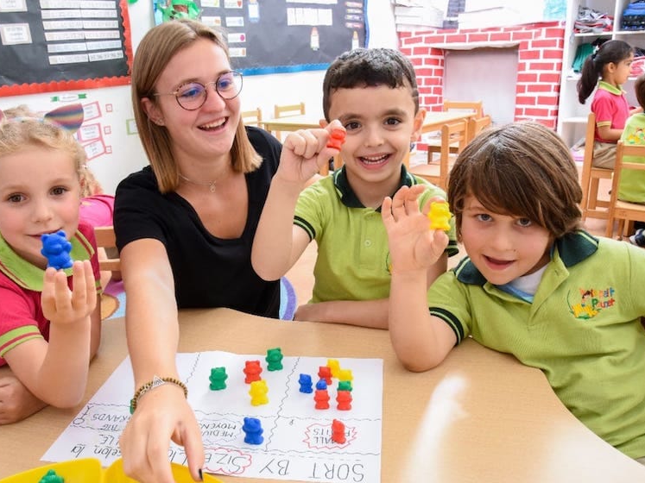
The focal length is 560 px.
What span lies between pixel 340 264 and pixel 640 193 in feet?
8.43

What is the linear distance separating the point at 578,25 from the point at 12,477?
563cm

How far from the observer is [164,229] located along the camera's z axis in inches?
46.4

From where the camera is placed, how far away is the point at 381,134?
1164mm

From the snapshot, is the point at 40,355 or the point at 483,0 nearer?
the point at 40,355

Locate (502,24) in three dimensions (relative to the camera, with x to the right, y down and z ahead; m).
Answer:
(1.72, -2.08, 5.40)

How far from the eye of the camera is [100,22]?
3.23 meters

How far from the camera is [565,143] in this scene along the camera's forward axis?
3.32ft

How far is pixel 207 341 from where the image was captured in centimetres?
104

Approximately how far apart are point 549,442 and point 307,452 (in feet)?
1.03

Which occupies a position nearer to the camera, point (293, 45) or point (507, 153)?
point (507, 153)

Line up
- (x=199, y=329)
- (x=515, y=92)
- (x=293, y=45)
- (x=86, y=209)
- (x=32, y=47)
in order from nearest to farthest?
1. (x=199, y=329)
2. (x=86, y=209)
3. (x=32, y=47)
4. (x=293, y=45)
5. (x=515, y=92)

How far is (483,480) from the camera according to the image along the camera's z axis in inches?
26.5

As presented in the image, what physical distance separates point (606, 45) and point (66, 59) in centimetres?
350

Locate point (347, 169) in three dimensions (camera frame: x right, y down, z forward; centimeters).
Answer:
(6, -16, 126)

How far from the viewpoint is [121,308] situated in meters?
2.63

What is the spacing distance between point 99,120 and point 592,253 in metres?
3.03

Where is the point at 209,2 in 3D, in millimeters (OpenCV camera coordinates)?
(-789, -1671, 3898)

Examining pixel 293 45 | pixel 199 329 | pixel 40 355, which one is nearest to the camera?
pixel 40 355

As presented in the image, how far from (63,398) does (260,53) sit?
396cm

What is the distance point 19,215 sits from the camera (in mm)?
932

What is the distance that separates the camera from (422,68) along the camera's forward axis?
5960 millimetres

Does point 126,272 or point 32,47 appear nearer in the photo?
point 126,272
